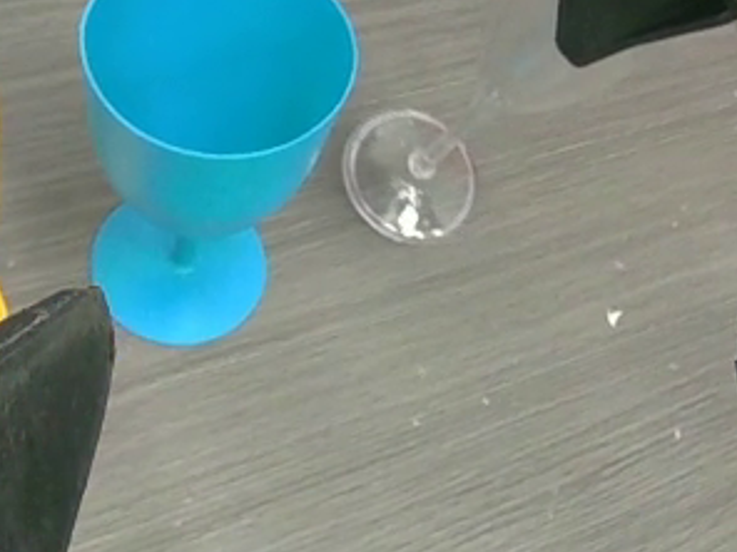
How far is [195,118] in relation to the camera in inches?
16.32

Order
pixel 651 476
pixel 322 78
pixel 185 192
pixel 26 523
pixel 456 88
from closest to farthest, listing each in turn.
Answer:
pixel 26 523 → pixel 185 192 → pixel 322 78 → pixel 651 476 → pixel 456 88

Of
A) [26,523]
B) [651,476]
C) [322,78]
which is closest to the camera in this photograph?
[26,523]

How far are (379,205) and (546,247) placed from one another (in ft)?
0.282

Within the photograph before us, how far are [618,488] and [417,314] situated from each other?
12.0cm

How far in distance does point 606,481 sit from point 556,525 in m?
0.033

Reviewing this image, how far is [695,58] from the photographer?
1.969 feet

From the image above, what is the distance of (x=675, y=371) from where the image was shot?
0.517m

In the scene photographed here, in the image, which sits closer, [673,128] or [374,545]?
[374,545]

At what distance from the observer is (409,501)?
462mm

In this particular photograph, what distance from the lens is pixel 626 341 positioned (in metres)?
0.517

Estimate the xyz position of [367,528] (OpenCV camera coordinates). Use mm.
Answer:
(0, 103, 453)

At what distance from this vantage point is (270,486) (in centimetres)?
45.1

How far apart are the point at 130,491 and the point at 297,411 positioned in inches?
2.92

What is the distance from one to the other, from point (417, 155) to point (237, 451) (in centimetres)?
16.7

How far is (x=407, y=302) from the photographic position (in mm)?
497

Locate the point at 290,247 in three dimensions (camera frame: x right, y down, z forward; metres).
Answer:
(-0.035, -0.014, 0.494)

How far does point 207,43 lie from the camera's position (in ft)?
1.265

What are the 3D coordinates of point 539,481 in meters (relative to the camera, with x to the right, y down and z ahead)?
(0.076, 0.090, 0.479)

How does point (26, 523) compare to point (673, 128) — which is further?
point (673, 128)

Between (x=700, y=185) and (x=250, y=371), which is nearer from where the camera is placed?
(x=250, y=371)

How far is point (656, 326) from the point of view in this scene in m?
0.524
